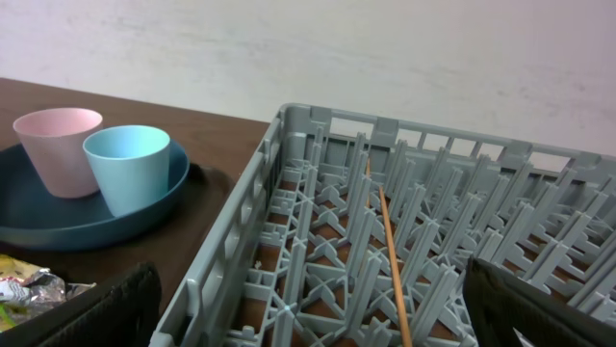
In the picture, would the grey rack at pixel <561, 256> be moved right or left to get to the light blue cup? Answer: left
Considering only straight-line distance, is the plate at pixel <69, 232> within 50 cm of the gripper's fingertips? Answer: yes
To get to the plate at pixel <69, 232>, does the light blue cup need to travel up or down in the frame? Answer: down
